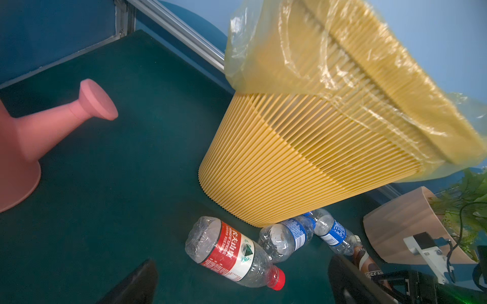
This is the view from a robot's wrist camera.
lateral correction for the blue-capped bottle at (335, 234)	Right
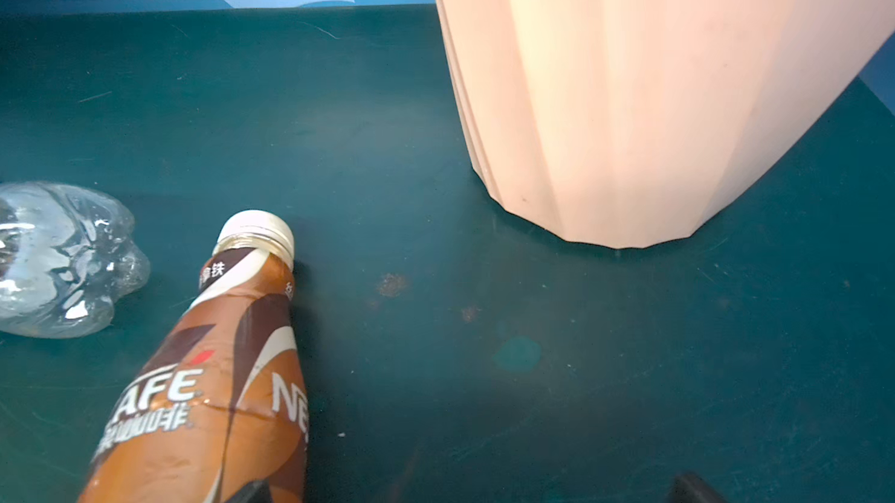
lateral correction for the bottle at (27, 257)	Left
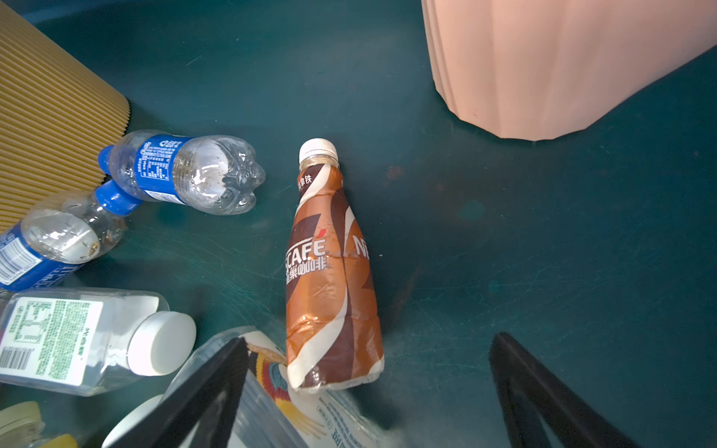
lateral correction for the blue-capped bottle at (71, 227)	Left
